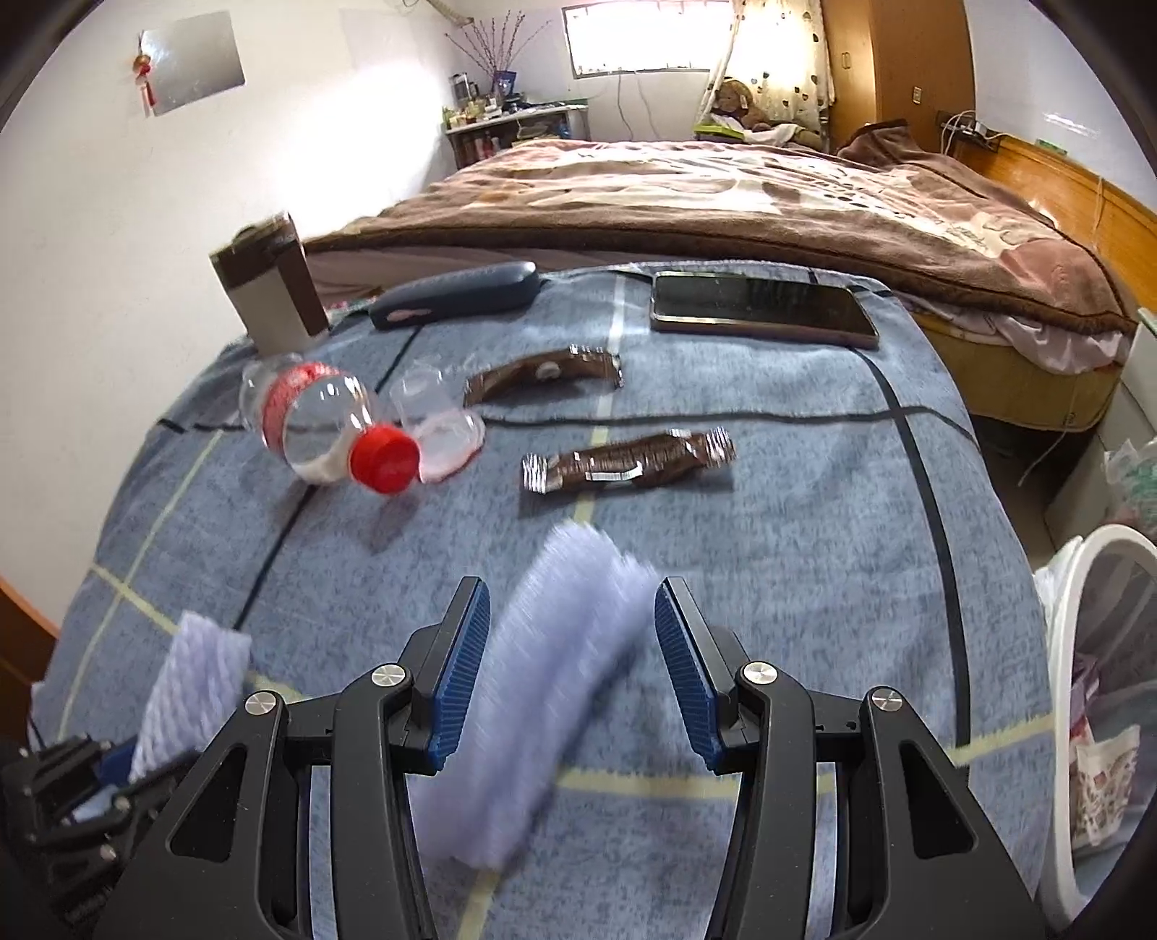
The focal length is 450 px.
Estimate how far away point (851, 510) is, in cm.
15.6
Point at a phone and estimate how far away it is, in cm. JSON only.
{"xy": [737, 305], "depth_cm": 26.5}
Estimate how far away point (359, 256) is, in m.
0.607
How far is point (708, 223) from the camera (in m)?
0.535
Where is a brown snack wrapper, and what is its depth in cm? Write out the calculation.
Pixel: (660, 458)
Edges: (522, 482), (733, 445)
Size in the image = √((733 - 522)² + (482 - 445)²) = 214 px
Physical size ≈ 9.2 cm
Distance = focal length · physical size / size in the image = 450 · 9.2 / 214 = 19.3 cm
